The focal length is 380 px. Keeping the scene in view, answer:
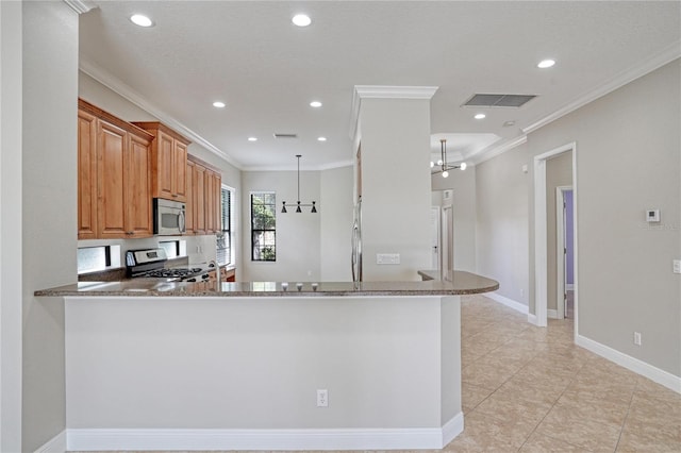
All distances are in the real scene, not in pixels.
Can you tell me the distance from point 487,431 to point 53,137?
3.26 meters

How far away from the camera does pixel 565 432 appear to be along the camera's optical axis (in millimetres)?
2539

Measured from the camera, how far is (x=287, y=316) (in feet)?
7.55

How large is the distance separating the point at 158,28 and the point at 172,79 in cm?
92

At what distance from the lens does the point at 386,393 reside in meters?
2.32

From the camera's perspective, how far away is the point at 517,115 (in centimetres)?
475

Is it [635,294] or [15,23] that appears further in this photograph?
[635,294]

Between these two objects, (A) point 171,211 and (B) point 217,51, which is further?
(A) point 171,211

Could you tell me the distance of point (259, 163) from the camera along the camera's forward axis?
26.3 feet

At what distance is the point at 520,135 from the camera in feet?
19.2

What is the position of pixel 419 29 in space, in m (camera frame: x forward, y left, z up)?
(2.69, -0.56, 1.41)

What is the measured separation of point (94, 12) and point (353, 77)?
2.00 m

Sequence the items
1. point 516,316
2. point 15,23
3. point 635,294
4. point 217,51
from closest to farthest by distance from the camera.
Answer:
1. point 15,23
2. point 217,51
3. point 635,294
4. point 516,316

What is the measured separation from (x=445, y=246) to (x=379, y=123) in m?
1.72

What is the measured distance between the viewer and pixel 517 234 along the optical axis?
6250 mm

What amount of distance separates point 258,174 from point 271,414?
22.0ft

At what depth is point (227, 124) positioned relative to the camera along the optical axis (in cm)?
508

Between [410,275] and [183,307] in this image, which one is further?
[410,275]

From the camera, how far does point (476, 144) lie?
23.5 feet

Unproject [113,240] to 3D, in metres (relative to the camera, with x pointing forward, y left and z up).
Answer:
(3.69, 2.22, -0.14)

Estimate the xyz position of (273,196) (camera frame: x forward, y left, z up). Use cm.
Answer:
(846, 149, 68)

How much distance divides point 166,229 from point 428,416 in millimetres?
3174

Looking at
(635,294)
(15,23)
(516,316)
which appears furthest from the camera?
(516,316)
